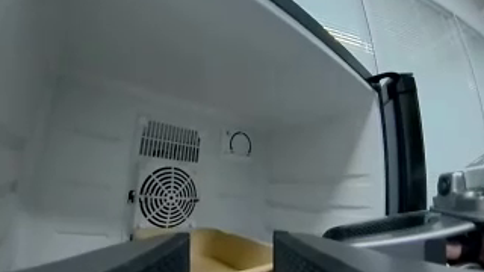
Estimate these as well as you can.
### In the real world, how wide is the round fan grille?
Approximately 8.2 centimetres.

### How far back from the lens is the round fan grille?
Approximately 28.5 centimetres.

